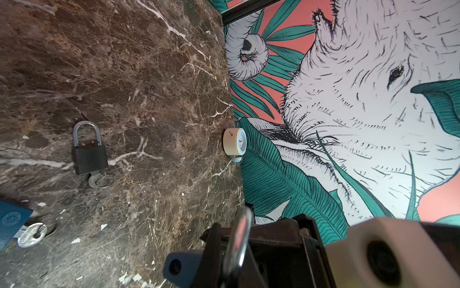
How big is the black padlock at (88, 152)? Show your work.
Physical size ≈ 6.0 cm
Endpoints: (82, 121), (92, 171)
Size in the image = √((92 − 82)² + (171 − 121)²) = 51 px
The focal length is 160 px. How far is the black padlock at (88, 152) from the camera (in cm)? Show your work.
Depth = focal length × physical size ÷ size in the image = 160 × 6.0 ÷ 51 = 18.8 cm
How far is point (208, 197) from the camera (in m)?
0.422
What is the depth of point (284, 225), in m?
0.137
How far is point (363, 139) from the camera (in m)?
0.503
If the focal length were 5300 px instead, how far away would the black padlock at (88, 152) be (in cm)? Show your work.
Depth = focal length × physical size ÷ size in the image = 5300 × 6.0 ÷ 51 = 623.5 cm
